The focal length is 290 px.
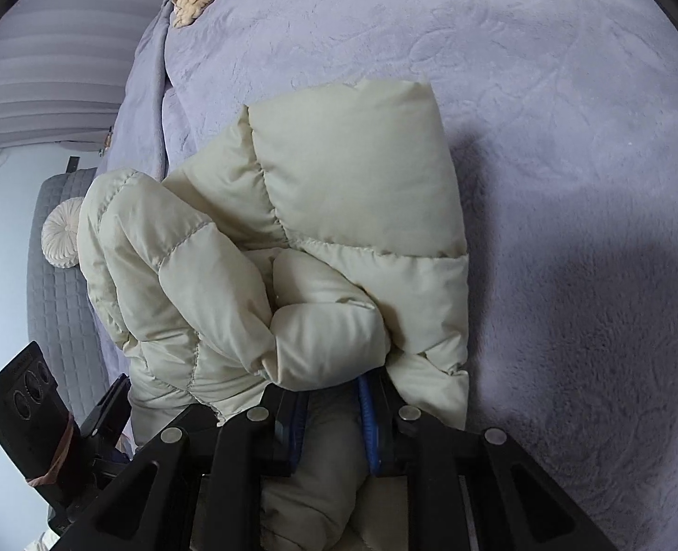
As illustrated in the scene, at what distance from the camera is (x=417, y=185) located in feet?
0.240

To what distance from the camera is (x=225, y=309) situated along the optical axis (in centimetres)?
8.4

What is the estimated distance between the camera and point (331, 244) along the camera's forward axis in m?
0.096

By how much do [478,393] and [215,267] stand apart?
9.9 centimetres

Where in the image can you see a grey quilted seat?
(58, 297)

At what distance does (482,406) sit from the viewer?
0.083m

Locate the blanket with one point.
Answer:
(574, 156)

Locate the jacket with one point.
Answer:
(342, 193)

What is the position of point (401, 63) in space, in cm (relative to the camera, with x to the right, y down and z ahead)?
(2.9, -9.8, 10.3)

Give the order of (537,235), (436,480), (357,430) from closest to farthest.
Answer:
(436,480) < (537,235) < (357,430)

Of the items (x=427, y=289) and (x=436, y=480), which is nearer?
(x=436, y=480)

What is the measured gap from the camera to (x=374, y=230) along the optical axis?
83mm

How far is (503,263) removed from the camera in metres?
0.079

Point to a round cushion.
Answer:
(59, 238)

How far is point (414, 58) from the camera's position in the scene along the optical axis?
9.9 centimetres

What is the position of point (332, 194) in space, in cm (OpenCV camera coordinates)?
(-0.2, -2.4, 8.3)

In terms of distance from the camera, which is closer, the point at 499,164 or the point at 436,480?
the point at 436,480

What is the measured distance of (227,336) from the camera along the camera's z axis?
0.272 feet

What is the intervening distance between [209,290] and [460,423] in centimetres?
9.4

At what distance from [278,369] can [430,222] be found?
0.063m

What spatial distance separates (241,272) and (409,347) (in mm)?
62
